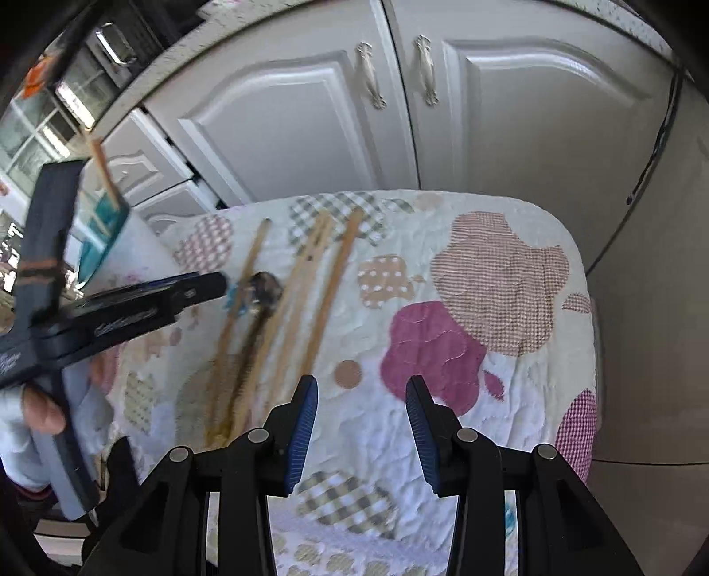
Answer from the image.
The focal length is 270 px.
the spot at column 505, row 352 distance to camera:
17.0 centimetres
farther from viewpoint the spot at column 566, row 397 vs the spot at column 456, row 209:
the spot at column 456, row 209
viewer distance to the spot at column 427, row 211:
23.2 centimetres
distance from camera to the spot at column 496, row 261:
19.8 centimetres
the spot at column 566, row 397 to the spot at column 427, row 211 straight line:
19.5 centimetres
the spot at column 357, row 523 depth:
14.7 centimetres
